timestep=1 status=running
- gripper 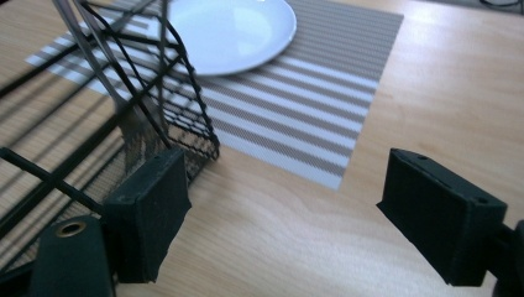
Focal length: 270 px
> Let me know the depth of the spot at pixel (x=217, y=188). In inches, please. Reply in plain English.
9.7 inches.
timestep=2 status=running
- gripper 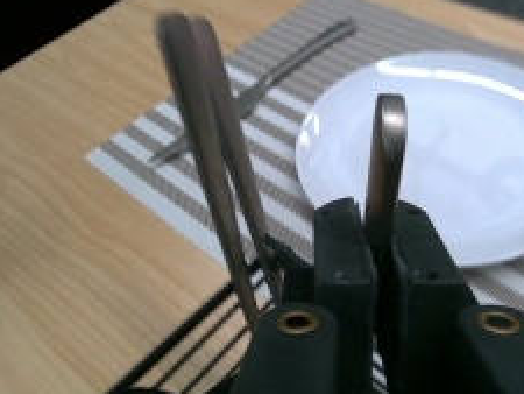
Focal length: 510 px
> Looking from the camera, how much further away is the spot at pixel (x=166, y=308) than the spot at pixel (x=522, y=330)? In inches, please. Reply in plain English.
The spot at pixel (x=166, y=308) sits 10.1 inches further back.
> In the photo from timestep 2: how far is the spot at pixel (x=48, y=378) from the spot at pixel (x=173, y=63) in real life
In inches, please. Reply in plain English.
I'd say 9.4 inches.
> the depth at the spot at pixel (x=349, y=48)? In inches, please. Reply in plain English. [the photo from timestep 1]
Approximately 13.5 inches.
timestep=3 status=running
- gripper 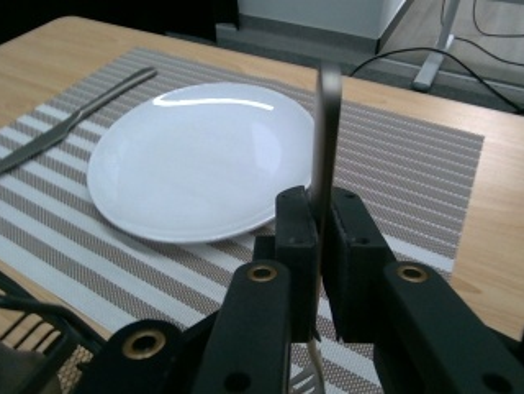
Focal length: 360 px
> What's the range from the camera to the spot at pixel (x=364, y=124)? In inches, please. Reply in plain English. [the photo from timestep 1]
About 10.9 inches.
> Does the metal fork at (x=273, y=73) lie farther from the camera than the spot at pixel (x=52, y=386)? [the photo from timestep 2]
Yes
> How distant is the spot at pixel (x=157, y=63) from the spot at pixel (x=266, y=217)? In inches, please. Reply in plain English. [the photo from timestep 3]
Somewhere around 12.2 inches.
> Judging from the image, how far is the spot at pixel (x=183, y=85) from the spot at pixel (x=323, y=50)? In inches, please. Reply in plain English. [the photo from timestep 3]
approx 57.5 inches
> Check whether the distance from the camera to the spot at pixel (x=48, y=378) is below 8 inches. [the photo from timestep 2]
No
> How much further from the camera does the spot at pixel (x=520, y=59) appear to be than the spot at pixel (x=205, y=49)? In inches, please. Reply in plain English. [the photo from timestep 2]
9.6 inches more distance.
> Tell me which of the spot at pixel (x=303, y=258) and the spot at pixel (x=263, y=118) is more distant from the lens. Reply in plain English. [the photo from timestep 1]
The spot at pixel (x=263, y=118) is deeper.
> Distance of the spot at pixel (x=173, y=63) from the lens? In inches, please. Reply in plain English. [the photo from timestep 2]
About 5.8 inches.
